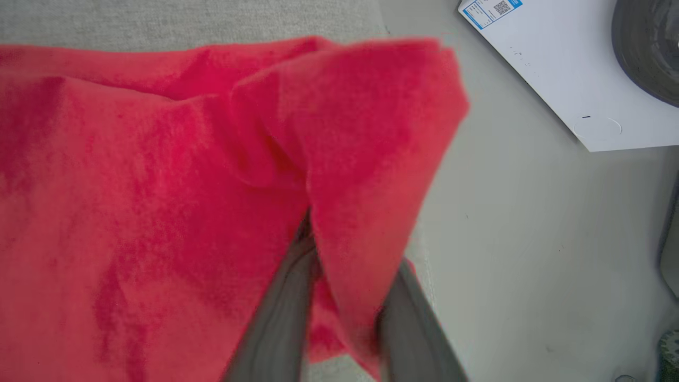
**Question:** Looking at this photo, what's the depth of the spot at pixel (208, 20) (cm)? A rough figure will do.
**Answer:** about 13 cm

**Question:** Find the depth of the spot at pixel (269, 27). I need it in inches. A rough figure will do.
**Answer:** about 6 in

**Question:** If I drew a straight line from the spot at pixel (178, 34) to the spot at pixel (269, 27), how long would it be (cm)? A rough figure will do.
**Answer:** about 5 cm

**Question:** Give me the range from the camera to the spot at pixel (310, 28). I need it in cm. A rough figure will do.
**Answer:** about 15 cm

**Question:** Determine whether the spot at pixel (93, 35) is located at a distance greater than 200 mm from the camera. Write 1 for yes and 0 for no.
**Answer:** 0

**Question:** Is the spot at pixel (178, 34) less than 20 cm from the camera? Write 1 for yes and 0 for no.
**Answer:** 1

